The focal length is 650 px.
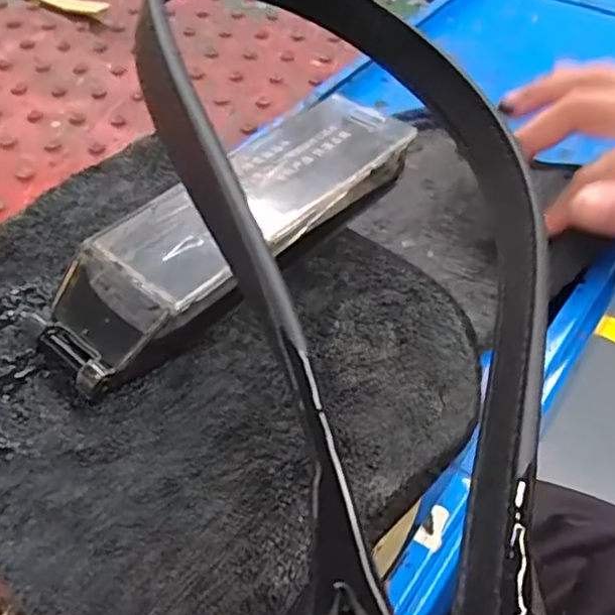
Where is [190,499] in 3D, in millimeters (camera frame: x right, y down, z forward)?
(-30, 49, 166)

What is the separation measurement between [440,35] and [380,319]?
1.130 ft

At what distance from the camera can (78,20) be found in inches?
20.58

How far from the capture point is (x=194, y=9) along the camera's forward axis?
53.5cm

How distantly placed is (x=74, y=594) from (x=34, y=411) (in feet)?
0.18

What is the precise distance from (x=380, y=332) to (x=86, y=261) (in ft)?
0.31

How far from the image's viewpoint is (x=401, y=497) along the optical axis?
0.572 ft

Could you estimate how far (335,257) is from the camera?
0.23 meters

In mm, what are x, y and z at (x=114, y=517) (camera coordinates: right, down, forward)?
(-49, 54, 166)

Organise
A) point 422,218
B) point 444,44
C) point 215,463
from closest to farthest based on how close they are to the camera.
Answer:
point 215,463 < point 422,218 < point 444,44

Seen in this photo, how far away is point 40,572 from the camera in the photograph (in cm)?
15.9

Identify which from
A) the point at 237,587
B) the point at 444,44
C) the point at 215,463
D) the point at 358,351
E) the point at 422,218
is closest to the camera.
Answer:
the point at 237,587

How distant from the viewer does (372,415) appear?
183mm

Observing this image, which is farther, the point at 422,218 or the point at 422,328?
the point at 422,218

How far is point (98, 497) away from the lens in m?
0.17

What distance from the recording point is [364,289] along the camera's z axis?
0.707 feet

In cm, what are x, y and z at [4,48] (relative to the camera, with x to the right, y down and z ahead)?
(-23.0, -19.6, 49.2)

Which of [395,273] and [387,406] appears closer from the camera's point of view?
[387,406]

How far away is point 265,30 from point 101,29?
132 millimetres

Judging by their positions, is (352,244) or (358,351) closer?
(358,351)

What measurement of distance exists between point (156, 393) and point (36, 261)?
0.07 meters

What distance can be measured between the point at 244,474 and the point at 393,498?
0.133 feet

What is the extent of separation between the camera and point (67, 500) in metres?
0.17
